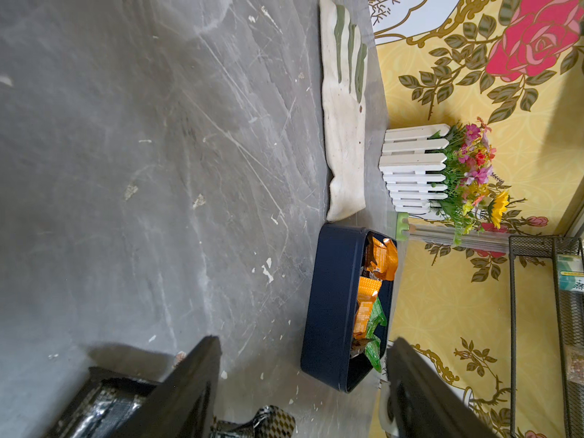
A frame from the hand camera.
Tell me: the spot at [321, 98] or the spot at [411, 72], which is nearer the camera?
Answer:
the spot at [321, 98]
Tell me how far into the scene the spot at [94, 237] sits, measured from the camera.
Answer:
approximately 13.1cm
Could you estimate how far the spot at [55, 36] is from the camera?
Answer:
approximately 11.2cm
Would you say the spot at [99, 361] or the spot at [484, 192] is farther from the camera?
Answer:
the spot at [484, 192]
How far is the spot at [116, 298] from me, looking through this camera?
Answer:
approximately 14.2cm
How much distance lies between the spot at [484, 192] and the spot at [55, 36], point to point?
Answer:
approximately 59.7cm
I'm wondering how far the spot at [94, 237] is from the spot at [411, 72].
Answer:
approximately 56.8cm
